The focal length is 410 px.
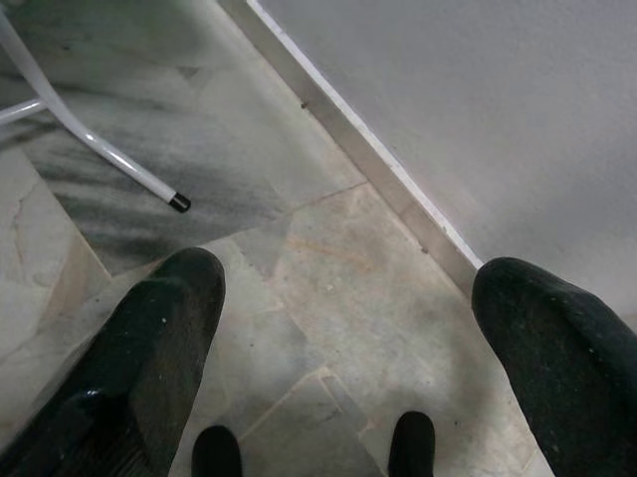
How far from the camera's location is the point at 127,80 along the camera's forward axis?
32.99 inches

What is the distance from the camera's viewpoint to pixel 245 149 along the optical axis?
82.8cm

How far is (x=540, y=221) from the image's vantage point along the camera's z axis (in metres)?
0.57

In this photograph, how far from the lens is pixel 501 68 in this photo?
0.49 metres

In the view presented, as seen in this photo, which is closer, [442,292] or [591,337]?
[591,337]

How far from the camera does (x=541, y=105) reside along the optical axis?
47.8 centimetres

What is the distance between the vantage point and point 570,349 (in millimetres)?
66

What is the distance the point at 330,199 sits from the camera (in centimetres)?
81.3

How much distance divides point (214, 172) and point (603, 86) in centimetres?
63.6

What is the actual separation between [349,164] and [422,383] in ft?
1.47

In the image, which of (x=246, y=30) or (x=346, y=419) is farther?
(x=246, y=30)

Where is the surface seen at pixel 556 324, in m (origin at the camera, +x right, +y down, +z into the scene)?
(0.040, 0.015, 0.070)

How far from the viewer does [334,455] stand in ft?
2.14

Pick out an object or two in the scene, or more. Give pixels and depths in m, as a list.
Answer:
- table leg (96, 143): 0.698 m
- white skirting (367, 149): 0.791 m

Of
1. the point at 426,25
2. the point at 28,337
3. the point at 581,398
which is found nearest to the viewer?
the point at 581,398

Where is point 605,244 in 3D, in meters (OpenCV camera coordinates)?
(0.362, 0.008, 0.515)

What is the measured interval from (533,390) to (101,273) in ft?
2.45

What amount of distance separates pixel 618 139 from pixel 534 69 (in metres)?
0.12
